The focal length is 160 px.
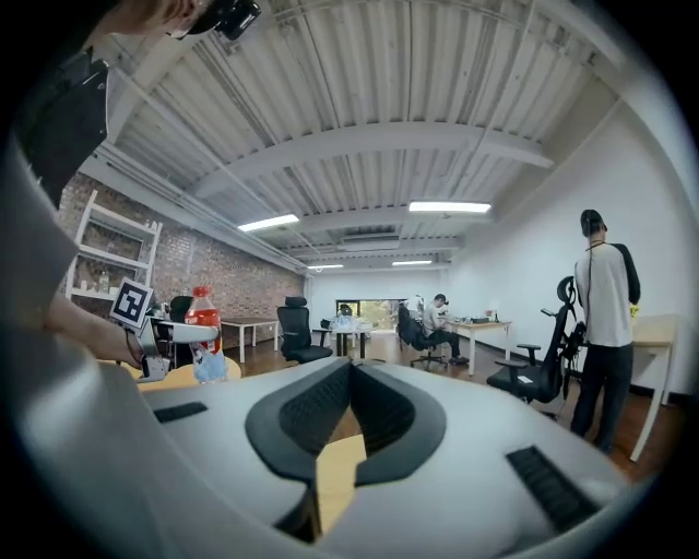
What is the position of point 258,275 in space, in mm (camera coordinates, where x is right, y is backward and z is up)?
(-2441, -4187, 55)

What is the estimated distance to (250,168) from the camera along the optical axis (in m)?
1.65

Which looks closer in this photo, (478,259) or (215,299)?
(215,299)

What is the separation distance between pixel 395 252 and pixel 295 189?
3.61 meters

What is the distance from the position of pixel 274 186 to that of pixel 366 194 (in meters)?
1.54

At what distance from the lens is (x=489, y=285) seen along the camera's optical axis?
3.00 m

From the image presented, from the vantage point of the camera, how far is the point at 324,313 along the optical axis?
6065mm

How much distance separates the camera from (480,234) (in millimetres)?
3268

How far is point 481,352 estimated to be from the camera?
110.02 inches

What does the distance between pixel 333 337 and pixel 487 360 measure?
425.7 centimetres

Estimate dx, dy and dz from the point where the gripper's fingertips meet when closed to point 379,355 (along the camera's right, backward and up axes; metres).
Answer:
(0.711, -3.388, -1.695)

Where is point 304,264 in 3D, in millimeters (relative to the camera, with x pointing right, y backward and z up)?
(-1515, -5589, 446)

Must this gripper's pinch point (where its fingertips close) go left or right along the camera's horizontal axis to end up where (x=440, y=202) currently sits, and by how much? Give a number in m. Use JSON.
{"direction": "right", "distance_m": 1.182}

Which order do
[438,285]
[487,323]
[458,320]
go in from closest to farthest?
[487,323] < [458,320] < [438,285]

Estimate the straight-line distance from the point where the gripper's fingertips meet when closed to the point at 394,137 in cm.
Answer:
196.3

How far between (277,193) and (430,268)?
4881mm

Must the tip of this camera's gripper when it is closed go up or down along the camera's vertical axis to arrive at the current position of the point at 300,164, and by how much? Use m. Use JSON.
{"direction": "up", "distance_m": 1.603}

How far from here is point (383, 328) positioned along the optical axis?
5636 millimetres

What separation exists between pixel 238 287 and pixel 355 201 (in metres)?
3.19

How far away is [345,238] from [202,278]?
3.21 metres

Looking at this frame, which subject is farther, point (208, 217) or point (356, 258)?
point (356, 258)

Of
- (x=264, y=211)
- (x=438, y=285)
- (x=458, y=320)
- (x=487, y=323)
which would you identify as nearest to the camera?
(x=487, y=323)

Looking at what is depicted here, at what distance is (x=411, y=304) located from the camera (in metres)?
5.12

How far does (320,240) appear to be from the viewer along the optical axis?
15.458ft

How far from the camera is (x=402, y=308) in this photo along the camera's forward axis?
2694mm

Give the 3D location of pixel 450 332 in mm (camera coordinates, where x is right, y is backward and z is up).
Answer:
(1718, -2456, -921)

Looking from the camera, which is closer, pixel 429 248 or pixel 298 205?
pixel 298 205
